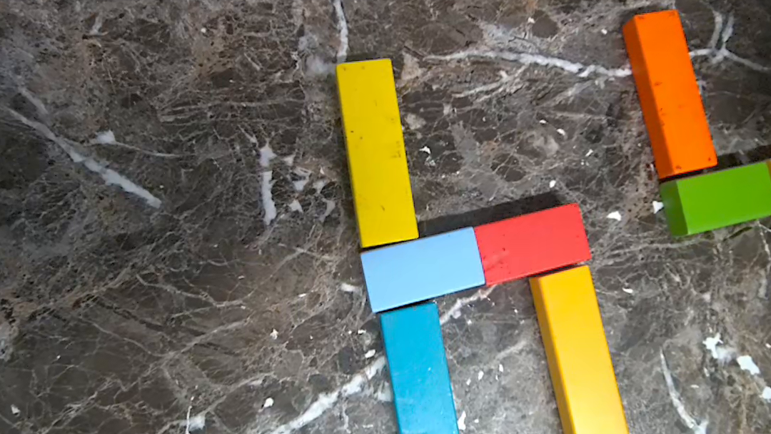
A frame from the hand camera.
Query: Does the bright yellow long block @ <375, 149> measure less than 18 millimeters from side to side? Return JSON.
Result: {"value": false}
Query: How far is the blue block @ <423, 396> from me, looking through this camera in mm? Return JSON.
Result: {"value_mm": 236}
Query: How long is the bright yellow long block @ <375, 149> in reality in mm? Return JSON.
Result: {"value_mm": 90}
